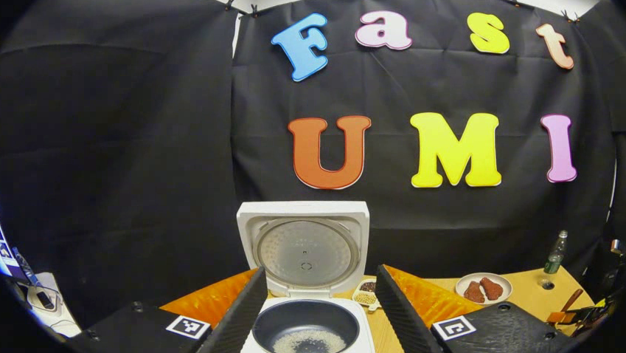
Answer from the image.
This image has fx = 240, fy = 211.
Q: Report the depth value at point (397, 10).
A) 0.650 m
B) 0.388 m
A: A
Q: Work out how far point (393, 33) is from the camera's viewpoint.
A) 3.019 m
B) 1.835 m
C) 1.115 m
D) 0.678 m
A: D
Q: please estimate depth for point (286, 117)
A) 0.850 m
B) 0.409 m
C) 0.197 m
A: A
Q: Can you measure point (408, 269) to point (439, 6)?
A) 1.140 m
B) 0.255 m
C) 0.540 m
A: A
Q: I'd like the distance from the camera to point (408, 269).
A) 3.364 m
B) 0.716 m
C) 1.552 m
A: B
